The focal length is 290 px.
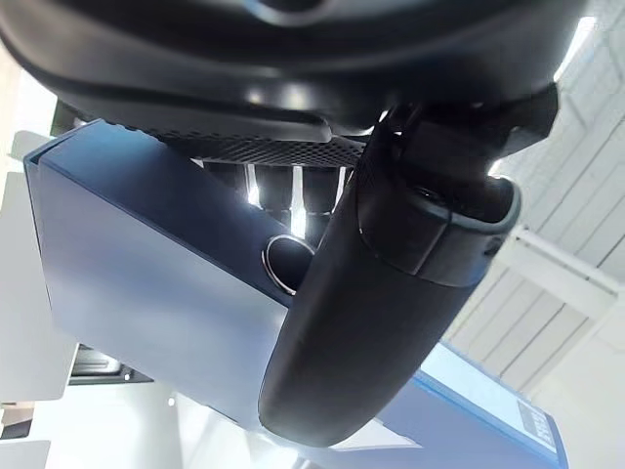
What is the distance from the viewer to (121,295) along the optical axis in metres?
0.107

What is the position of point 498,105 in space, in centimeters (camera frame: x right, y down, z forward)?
(2.8, -2.3, 4.6)

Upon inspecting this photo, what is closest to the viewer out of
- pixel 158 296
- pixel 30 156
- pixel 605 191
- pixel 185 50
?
pixel 185 50

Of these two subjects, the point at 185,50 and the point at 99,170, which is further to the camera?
the point at 99,170

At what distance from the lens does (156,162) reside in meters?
0.093

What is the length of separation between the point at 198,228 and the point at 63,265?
0.054 meters

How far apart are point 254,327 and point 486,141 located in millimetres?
85

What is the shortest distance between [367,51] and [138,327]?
0.398 ft

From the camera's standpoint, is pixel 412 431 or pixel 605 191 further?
pixel 605 191

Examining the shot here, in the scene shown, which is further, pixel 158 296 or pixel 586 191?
pixel 586 191

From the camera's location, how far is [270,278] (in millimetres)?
88

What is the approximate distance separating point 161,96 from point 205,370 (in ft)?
0.339

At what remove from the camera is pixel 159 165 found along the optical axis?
9.3 cm

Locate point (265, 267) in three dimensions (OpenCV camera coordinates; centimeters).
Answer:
(-1.8, 0.5, 8.9)

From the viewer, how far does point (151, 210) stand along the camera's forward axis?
8.8 cm

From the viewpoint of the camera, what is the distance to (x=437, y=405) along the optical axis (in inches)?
4.46

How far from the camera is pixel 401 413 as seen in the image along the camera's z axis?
11.5 cm

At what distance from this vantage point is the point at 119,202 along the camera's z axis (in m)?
0.086

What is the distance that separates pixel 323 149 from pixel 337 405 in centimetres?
6.8

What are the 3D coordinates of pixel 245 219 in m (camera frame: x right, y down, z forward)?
(-0.026, -0.010, 0.096)

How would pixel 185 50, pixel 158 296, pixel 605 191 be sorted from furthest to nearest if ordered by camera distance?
pixel 605 191, pixel 158 296, pixel 185 50

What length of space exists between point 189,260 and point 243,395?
0.066m

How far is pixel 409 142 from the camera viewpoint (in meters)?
0.046
